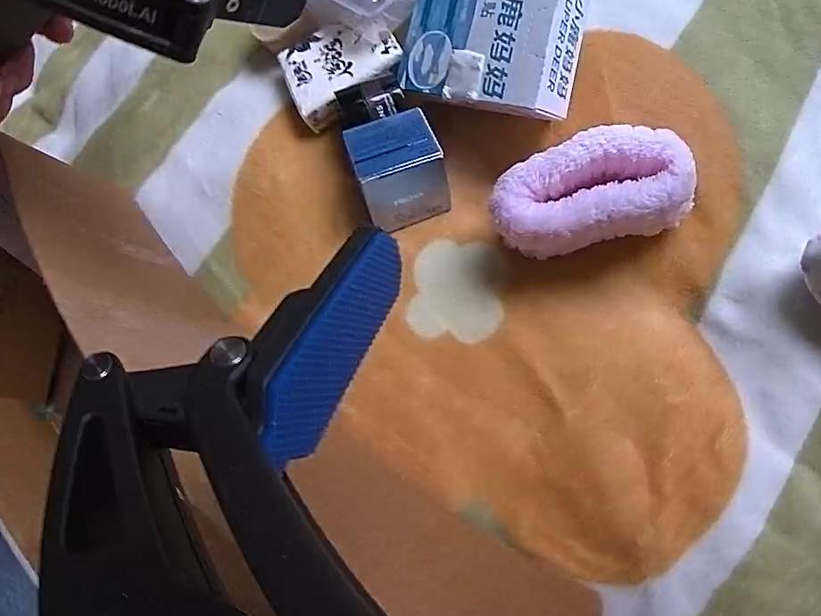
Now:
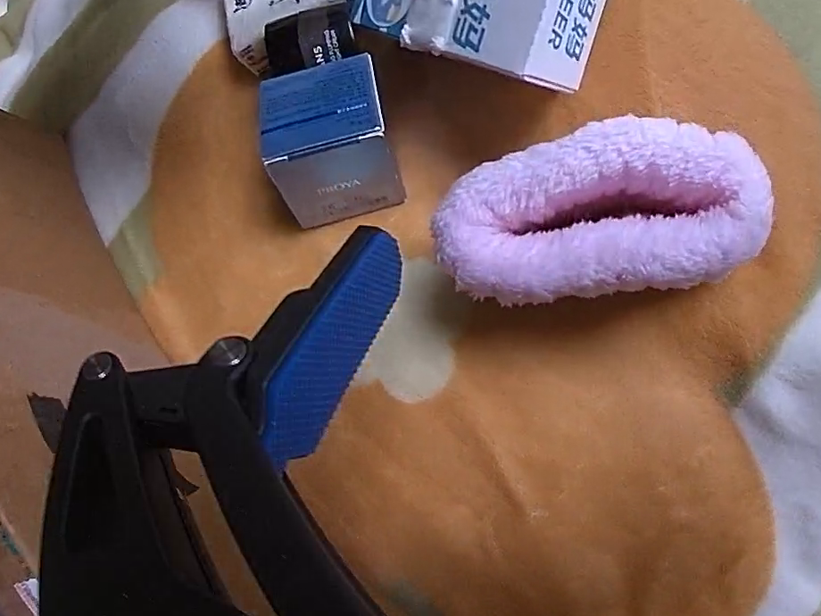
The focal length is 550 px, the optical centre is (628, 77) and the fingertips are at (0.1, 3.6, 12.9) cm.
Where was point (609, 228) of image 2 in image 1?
[600, 190]
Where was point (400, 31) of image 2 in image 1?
[441, 90]
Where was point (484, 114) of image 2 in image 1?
[501, 143]
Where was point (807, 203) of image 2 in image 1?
[726, 179]
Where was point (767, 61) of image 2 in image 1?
[687, 89]
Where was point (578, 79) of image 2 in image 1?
[565, 111]
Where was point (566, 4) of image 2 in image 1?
[555, 63]
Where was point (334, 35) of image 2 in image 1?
[389, 97]
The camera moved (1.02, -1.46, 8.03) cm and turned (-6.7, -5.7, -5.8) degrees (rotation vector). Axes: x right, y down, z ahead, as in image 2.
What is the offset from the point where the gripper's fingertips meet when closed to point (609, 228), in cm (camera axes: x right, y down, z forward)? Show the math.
Match in image 1: (600, 190)
Lens distortion: small
Without the rotation = (600, 190) rotated by (6.7, 5.7, 5.8) degrees = (647, 124)
Shift in y = 124 − 228 = -104 px
Pixels from centre = 124 − 77 = 47 px
Depth = (focal length × move down − pixels from centre × move ahead) ÷ shift = (550 × (-1.46) − 47 × 8.03) ÷ (-104) = (-803 − 377.41) ÷ (-104) = -1180.41 ÷ (-104) = 11.4 cm
Right of the camera = (x − centre x) × depth ÷ focal length = (609 − 628) × 11.4 ÷ 550 = -0.4 cm
Down from the camera = (y − centre y) × depth ÷ focal length = (228 − 77) × 11.4 ÷ 550 = 3.1 cm
Offset = (right, down, depth) − fingertips = (-0.4, 3.1, 11.4) − (0.1, 3.6, 12.9) = (-0.5, -0.5, -1.5) cm
Between the fingers? yes
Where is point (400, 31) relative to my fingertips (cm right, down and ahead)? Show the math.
Match in image 1: (441, 90)
Lens distortion: small
Without the rotation = (441, 90) rotated by (6.7, 5.7, 5.8) degrees = (502, 10)
Shift in x = 502 − 400 = 102 px
Pixels from centre = 502 − 628 = -126 px
Depth = (focal length × move right − pixels from centre × move ahead) ÷ shift = (550 × 1.02 − (-126) × 8.03) ÷ 102 = (561 − (-1011.78)) ÷ 102 = 1572.78 ÷ 102 = 15.4 cm
Right of the camera ≈ -6.8 cm
Down from the camera ≈ -1.4 cm
Offset = (right, down, depth) − fingertips = (-6.8, -1.4, 15.4) − (0.1, 3.6, 12.9) = (-6.9, -5.0, 2.5) cm
Between the fingers? no
